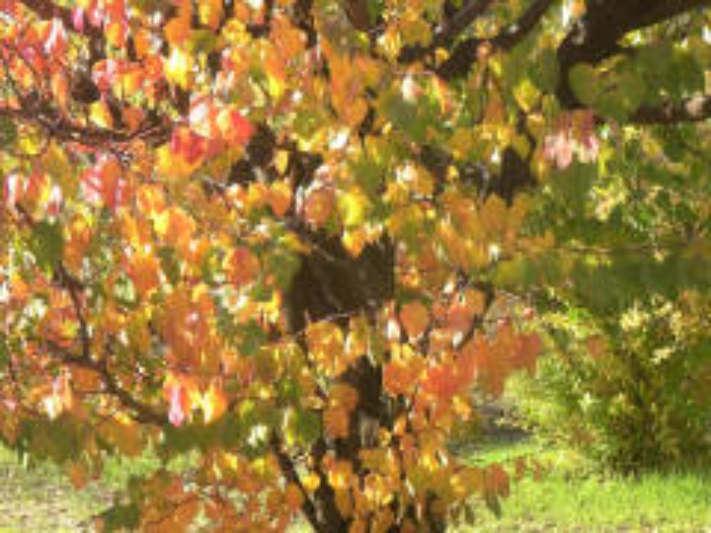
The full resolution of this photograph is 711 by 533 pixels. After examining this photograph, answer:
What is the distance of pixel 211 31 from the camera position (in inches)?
129

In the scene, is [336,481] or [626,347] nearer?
[336,481]

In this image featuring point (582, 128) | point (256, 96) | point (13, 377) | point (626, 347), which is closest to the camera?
point (582, 128)

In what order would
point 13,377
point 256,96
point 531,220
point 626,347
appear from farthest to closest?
point 626,347 > point 531,220 > point 13,377 > point 256,96

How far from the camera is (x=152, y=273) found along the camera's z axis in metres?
3.00

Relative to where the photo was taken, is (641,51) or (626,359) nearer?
(641,51)

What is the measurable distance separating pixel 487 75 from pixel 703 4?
3.64 feet

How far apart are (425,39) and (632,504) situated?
686 centimetres

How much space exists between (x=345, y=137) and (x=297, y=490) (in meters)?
1.35

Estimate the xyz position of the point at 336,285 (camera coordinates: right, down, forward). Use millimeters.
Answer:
(-63, 72, 4118)

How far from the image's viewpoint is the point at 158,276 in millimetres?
3178

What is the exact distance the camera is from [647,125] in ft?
13.1

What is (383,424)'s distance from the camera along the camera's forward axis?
13.9 feet

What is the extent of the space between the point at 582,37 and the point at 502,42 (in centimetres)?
34

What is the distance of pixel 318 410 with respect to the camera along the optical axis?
3566 mm

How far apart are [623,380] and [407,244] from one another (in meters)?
7.70

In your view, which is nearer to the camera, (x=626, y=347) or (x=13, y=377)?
(x=13, y=377)

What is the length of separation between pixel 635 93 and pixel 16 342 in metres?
1.79

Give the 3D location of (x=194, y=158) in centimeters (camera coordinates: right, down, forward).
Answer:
(-39, -26, 293)

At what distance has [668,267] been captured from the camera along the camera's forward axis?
2.87m

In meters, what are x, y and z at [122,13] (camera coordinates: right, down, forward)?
(-0.65, -0.71, 3.40)

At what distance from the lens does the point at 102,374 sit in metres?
3.51

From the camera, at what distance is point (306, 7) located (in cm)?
370
